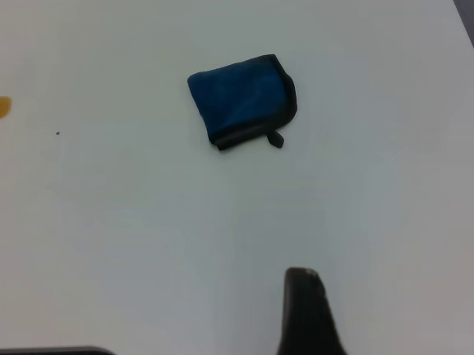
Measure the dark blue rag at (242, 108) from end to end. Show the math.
Real span ≈ 11.0 cm
Edges: (204, 119), (294, 95)
Span in pixels = √((294 − 204)² + (119 − 95)²) = 93 px
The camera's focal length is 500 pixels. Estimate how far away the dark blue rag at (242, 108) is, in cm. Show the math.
Depth = focal length × real span ÷ span in pixels = 500 × 11.0 ÷ 93 = 59.1 cm
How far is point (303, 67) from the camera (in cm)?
61.7
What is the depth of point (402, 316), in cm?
45.3
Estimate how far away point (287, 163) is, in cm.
54.5
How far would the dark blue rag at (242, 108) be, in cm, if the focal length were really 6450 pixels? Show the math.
Depth = focal length × real span ÷ span in pixels = 6450 × 11.0 ÷ 93 = 762.9 cm
